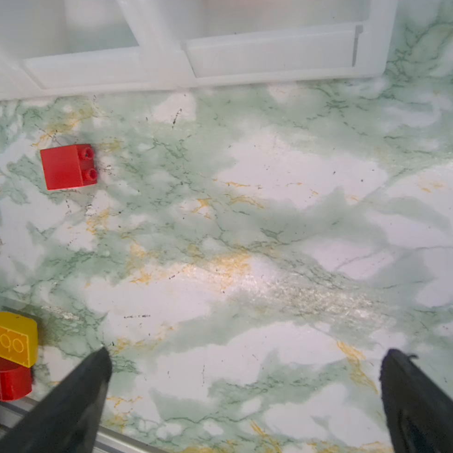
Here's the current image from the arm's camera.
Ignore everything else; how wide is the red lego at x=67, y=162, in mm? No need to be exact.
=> ~42 mm
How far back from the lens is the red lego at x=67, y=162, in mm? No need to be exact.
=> ~249 mm
